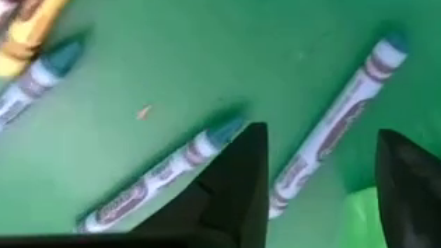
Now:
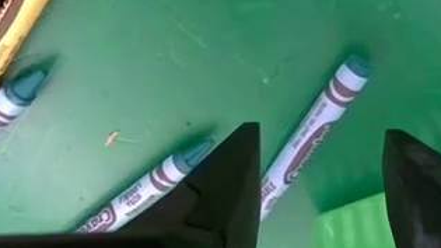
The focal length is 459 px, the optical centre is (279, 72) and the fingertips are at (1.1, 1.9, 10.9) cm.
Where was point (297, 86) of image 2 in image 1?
[333, 61]
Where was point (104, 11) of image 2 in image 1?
out of view
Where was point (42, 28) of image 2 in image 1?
out of view
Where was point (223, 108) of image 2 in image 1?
[256, 83]
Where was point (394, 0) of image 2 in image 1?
out of view
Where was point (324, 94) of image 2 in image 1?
[360, 70]
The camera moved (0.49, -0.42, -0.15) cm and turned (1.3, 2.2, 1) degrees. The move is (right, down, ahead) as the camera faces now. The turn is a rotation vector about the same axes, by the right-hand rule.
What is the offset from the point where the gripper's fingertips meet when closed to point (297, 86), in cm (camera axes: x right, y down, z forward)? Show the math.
In image 1: (333, 61)
Lens distortion: small
Without the rotation = (333, 61) rotated by (-1.3, -2.2, -1) degrees = (315, 71)
Shift in x = 315 − 297 = 18 px
Pixels from centre = 315 − 279 = 36 px
Depth = (focal length × move right − pixels from centre × move ahead) / shift = (459 × 0.49 − 36 × (-0.15)) / 18 = (224.91 − (-5.4)) / 18 = 230.31 / 18 = 12.8 cm
Right of the camera = (x − centre x) × depth / focal length = (297 − 279) × 12.8 / 459 = 0.5 cm
Down from the camera = (y − centre y) × depth / focal length = (86 − 72) × 12.8 / 459 = 0.4 cm
From the fingertips = (right, down, depth) − fingertips = (0.5, 0.4, 12.8) − (1.1, 1.9, 10.9) = (-0.6, -1.5, 1.9) cm
Is that point where the fingertips would close? no
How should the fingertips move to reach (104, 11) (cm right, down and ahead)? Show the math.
In image 1: out of view, so can't triangulate
Estimated depth ≈ 12.0 cm
Right of the camera = (x − centre x) × depth / focal length = (104 − 279) × 12.0 / 459 = -4.6 cm
Down from the camera = (y − centre y) × depth / focal length = (11 − 72) × 12.0 / 459 = -1.6 cm
From the fingertips = (right, down, depth) − fingertips = (-4.6, -1.6, 12.0) − (1.1, 1.9, 10.9) = (-5.7, -3.5, 1.1) cm
Is that point where the fingertips would close? no
